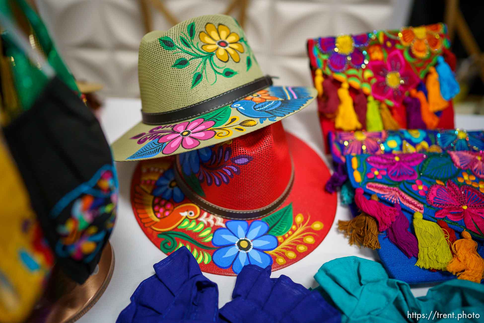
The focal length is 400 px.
1. Hey, how wide's the yellow tassel at column 431, row 244 in cm? Digits only.
4.2
2. I'm curious how long the beige straw fedora hat at column 202, row 90 is. In cm, please. Digits only.
31.7
3. Tell me how far into the scene the beige straw fedora hat at column 202, row 90 sits, measured from the camera. In cm, please. Digits only.
60.6
4. Depth to the yellow tassel at column 431, row 244, please. In cm, please. Digits only.
58.8
5. Which is the longer object end to end, the embroidered clutch bag at column 385, row 80 or the hat crown at column 194, row 63?
embroidered clutch bag
6. How long is the red straw fedora hat at column 237, row 202 in cm? Digits only.
33.2
